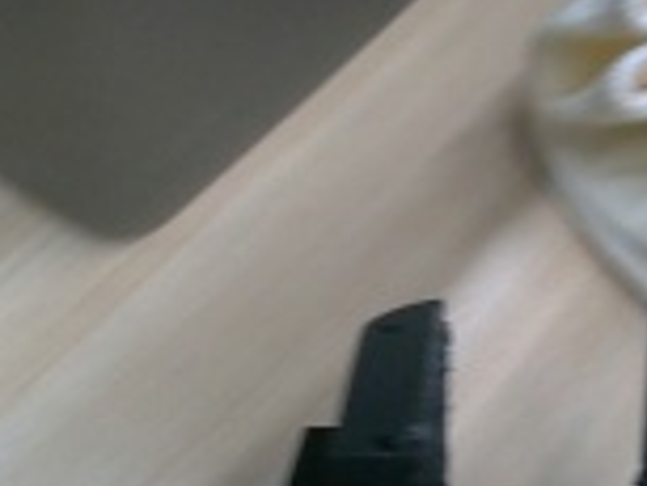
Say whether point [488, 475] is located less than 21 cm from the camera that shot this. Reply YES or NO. YES
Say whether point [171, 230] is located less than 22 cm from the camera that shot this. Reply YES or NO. YES
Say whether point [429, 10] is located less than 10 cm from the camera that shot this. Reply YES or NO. NO
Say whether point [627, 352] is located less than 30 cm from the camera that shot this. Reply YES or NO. YES
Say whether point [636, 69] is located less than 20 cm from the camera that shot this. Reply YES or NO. YES
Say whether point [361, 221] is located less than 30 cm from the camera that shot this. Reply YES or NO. YES
